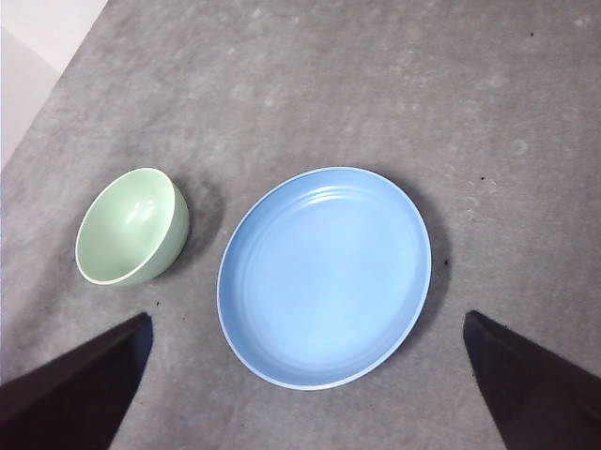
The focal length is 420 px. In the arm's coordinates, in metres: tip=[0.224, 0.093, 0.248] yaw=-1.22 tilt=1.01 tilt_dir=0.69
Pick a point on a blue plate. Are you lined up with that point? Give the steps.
Blue plate: pixel (324, 276)
Where the gripper would land if lowered straight down: (458, 421)
Gap right in the picture ≈ -0.092 m
Gap up in the picture ≈ 0.120 m
Picture right, in the arm's axes = (cos(yaw), sin(yaw)) = (cos(-1.22), sin(-1.22)) = (0.344, -0.939)
Picture up, in the arm's axes = (-sin(yaw), cos(yaw)) = (0.939, 0.344)
Move = gap right × picture right + gap up × picture up = -0.092 × (0.344, -0.939) + 0.120 × (0.939, 0.344) = (0.081, 0.128) m
Target = tip + move = (0.224, 0.093) + (0.081, 0.128) = (0.305, 0.221) m
Length of the move = √(0.081² + 0.128²) = 0.151 m
Lined up (within 0.02 m)? 0.151 ≥ 0.02, so no
